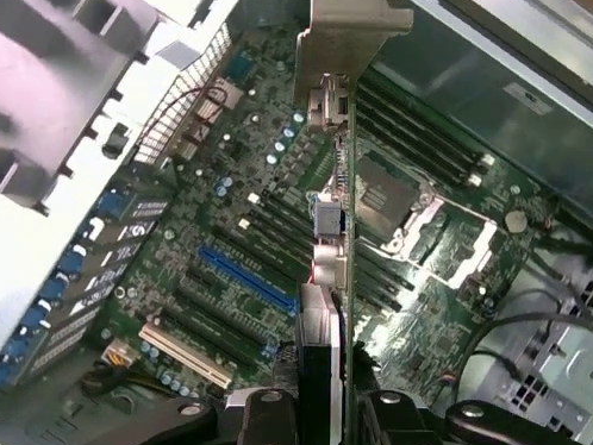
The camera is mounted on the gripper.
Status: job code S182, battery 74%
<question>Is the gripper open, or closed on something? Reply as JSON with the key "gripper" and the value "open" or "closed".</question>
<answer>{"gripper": "closed"}</answer>
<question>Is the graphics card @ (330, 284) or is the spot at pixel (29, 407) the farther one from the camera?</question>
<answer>the spot at pixel (29, 407)</answer>
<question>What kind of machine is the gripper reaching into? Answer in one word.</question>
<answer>Computer</answer>
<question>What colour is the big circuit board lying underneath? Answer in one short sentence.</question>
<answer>The big circuit board is green.</answer>
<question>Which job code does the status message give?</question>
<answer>Job code S182</answer>
